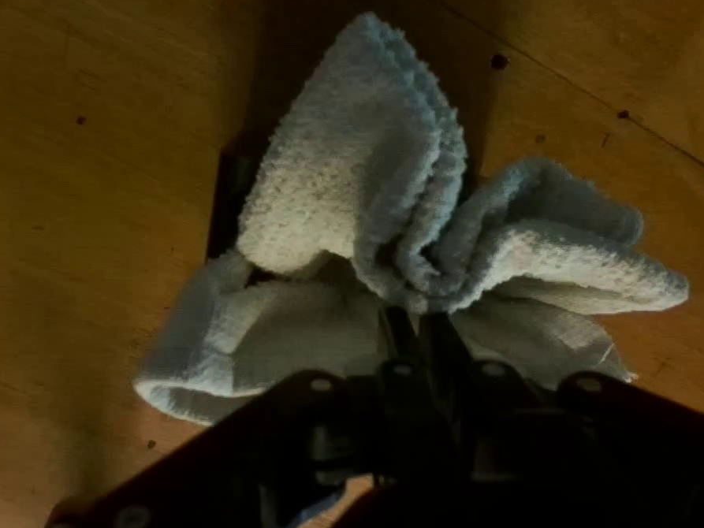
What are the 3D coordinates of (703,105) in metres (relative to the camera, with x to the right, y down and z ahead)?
(0.194, -0.087, 0.335)

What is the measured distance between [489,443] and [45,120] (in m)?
0.28

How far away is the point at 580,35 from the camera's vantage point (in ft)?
1.04

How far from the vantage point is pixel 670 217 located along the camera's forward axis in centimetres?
35.2

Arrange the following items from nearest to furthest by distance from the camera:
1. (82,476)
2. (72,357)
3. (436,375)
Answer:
(436,375) < (72,357) < (82,476)

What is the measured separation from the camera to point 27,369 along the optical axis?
13.10 inches

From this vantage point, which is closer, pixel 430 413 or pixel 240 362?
pixel 430 413

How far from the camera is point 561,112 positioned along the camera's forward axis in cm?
32.7

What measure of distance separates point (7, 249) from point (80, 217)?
0.05 m

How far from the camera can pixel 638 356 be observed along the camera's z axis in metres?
0.38

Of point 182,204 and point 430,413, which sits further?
point 182,204

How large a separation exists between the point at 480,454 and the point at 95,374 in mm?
284

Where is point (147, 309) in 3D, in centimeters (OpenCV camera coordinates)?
(-12.0, 2.7, 33.0)

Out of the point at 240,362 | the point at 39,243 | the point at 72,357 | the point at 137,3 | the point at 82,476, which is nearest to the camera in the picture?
the point at 240,362

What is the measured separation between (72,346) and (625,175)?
33.5 centimetres

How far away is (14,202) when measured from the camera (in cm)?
30.4

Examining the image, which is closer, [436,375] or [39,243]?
[436,375]

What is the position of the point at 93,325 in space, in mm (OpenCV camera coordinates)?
(-152, 36, 329)

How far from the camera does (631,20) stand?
12.49 inches

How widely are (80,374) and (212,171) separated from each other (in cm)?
14.8

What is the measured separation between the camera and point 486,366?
13.1cm

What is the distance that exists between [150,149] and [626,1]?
0.860 ft

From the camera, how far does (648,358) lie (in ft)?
1.24
